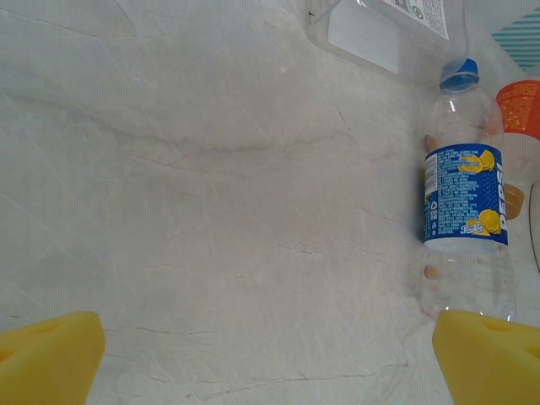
The vertical direction in the picture that takes the bottle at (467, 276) to the white label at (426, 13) is up.
With respect to the fingertips, the bottle shows up on the right side of the frame.
From the camera's view, the white label is located, with respect to the hand, on the right.
